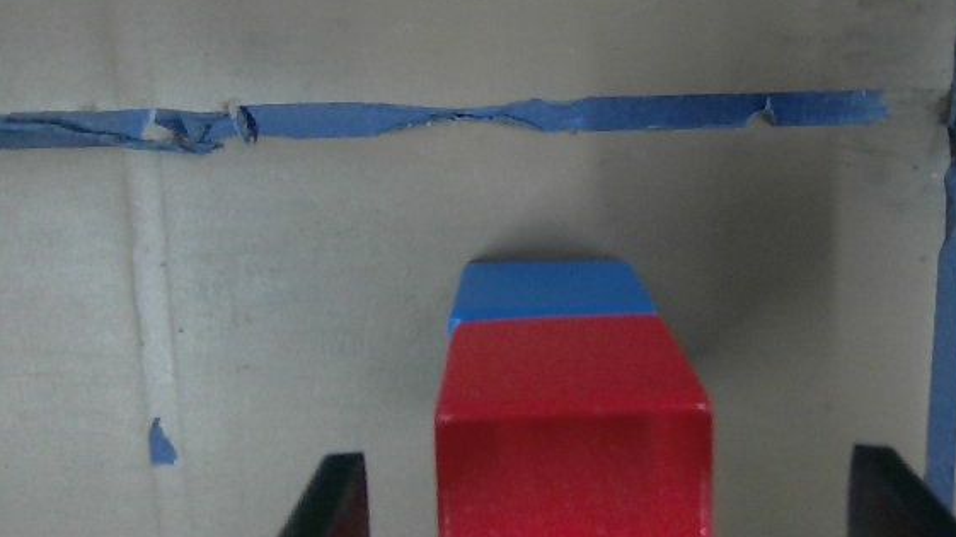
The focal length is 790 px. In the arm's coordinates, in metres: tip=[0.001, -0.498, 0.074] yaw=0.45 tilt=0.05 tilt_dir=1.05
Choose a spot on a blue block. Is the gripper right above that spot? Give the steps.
Blue block: pixel (495, 288)
Going straight down, the gripper lands at: (603, 467)
Gap right in the picture ≈ -0.023 m
Gap up in the picture ≈ 0.027 m
Picture right, in the arm's axes = (cos(yaw), sin(yaw)) = (cos(0.45), sin(0.45)) = (0.900, 0.435)
Picture up, in the arm's axes = (-sin(yaw), cos(yaw)) = (-0.435, 0.900)
Move = gap right × picture right + gap up × picture up = -0.023 × (0.900, 0.435) + 0.027 × (-0.435, 0.900) = (-0.032, 0.014) m
Target = tip + move = (0.001, -0.498) + (-0.032, 0.014) = (-0.031, -0.484) m
Length of the move = √((-0.032)² + 0.014²) = 0.035 m
Lined up (within 0.02 m)? 0.035 ≥ 0.02, so no
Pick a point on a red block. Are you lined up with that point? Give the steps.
Red block: pixel (573, 421)
Going straight down, the gripper lands at: (603, 467)
Gap right in the picture ≈ -0.007 m
Gap up in the picture ≈ 0.018 m
Picture right, in the arm's axes = (cos(yaw), sin(yaw)) = (cos(0.45), sin(0.45)) = (0.900, 0.435)
Picture up, in the arm's axes = (-sin(yaw), cos(yaw)) = (-0.435, 0.900)
Move = gap right × picture right + gap up × picture up = -0.007 × (0.900, 0.435) + 0.018 × (-0.435, 0.900) = (-0.014, 0.013) m
Target = tip + move = (0.001, -0.498) + (-0.014, 0.013) = (-0.013, -0.485) m
Length of the move = √((-0.014)² + 0.013²) = 0.019 m
Lined up (within 0.02 m)? 0.019 < 0.02, so yes
